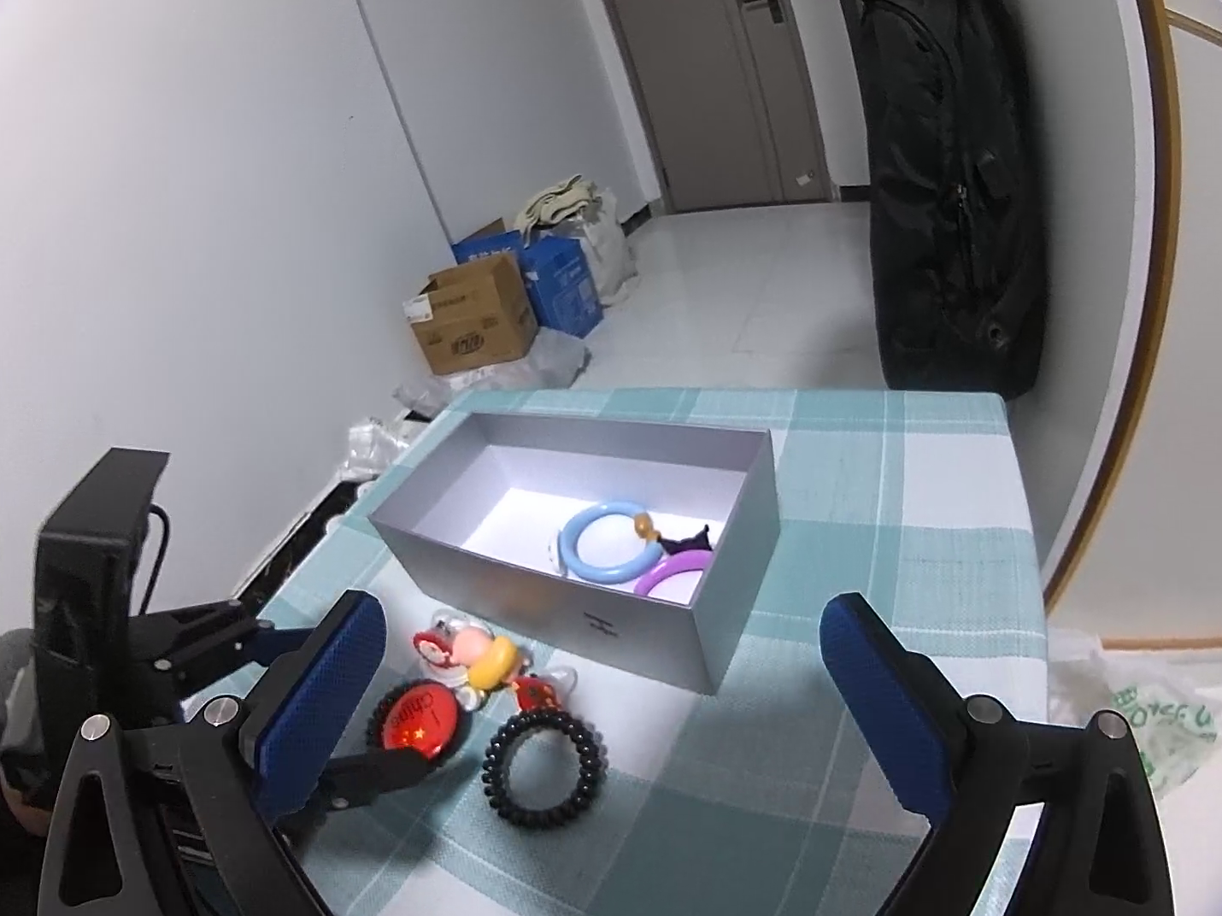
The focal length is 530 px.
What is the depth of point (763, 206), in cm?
228.7
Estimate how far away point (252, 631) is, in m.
0.19
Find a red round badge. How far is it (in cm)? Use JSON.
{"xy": [423, 719], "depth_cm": 20.0}
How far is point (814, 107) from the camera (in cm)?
184.1
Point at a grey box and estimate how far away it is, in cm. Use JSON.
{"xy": [475, 519], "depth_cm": 32.1}
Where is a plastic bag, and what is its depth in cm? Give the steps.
Location: (556, 356)
Endpoints: (394, 394), (588, 350)
Size in the image = sqrt((588 - 394)^2 + (394 - 350)^2) = 199 px
True size: about 51.3 cm
Distance from the camera = focal length * true size / size in the image = 530 * 51.3 / 199 = 136.6 cm
